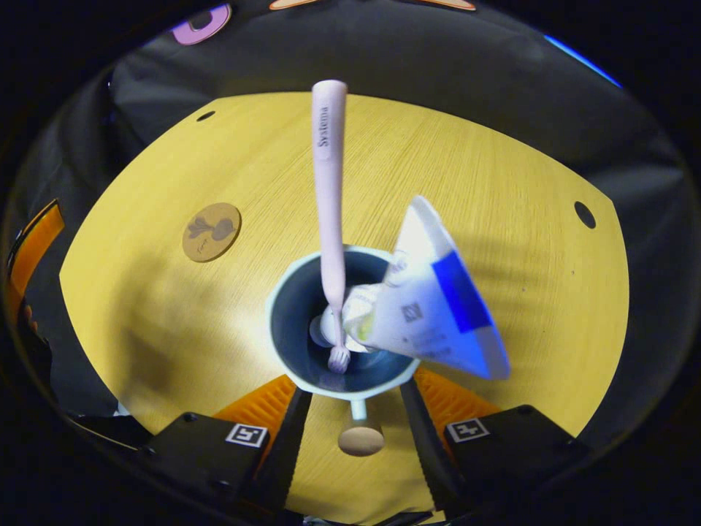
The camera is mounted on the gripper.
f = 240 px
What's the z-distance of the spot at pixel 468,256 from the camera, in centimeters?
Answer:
21.1 centimeters from the camera.
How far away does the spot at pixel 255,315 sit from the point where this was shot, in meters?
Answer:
That's 0.207 meters.
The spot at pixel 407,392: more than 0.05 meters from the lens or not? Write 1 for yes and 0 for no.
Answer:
1
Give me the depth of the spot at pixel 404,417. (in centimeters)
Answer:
I'd estimate 15.6 centimeters.
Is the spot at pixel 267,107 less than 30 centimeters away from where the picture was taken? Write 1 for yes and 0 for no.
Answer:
0
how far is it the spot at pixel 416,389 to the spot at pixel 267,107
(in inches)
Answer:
Roughly 23.1 inches.
